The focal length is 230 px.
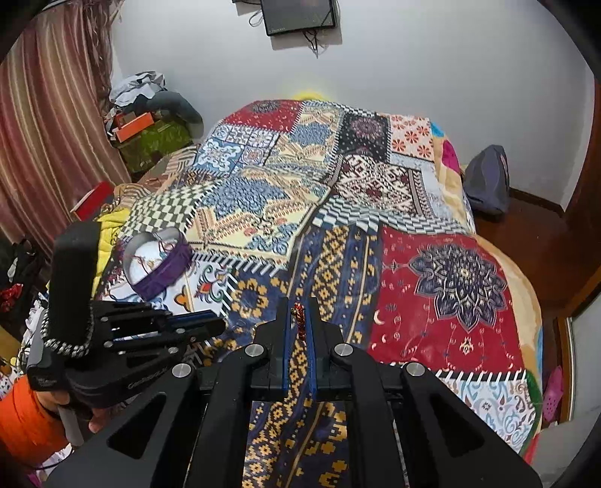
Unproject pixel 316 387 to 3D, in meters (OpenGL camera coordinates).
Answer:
(0.008, -0.047, -0.067)

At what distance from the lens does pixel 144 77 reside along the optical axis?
1.030 meters

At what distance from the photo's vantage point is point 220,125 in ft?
2.091

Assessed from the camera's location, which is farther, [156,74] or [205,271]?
[156,74]

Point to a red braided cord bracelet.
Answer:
(299, 320)

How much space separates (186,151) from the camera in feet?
3.329

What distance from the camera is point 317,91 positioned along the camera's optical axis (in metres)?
1.162

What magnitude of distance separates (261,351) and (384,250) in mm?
191

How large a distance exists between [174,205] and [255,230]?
6.83 inches

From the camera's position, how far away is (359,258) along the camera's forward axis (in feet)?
0.753

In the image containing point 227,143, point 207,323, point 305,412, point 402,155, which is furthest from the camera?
point 227,143

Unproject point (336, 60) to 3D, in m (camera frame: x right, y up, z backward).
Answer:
(0.246, 1.060, -0.972)

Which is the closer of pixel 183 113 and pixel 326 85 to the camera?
pixel 326 85

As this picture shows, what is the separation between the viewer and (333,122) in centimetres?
60.3

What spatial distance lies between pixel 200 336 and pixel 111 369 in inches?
3.38

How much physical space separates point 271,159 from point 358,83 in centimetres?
96.0

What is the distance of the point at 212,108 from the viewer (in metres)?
1.414

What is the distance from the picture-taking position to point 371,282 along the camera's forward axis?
217 millimetres
